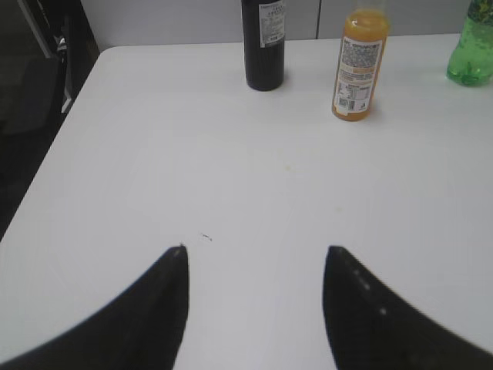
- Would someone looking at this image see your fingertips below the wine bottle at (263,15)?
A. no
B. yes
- B. yes
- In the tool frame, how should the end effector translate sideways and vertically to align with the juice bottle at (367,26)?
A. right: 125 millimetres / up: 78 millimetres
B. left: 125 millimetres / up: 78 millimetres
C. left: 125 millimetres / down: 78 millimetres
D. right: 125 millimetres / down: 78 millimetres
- A. right: 125 millimetres / up: 78 millimetres
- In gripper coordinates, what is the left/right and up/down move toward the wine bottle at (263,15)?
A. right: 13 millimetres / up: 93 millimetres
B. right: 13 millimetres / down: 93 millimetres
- A. right: 13 millimetres / up: 93 millimetres
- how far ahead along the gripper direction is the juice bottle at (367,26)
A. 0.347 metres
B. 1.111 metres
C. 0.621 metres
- A. 0.347 metres
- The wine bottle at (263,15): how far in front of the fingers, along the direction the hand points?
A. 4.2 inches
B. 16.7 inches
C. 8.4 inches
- B. 16.7 inches
